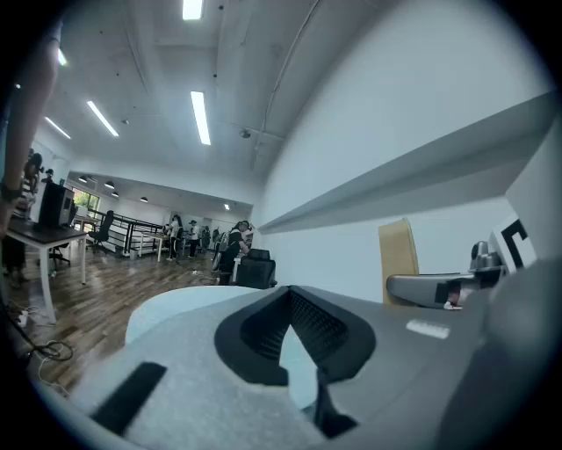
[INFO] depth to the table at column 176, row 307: 1.7 ft
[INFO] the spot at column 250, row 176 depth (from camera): 11.5 ft
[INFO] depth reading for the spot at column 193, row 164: 10.0 ft
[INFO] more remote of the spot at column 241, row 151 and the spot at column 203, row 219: The spot at column 203, row 219
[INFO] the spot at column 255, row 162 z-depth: 10.0 ft
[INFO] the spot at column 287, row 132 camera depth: 6.6 ft
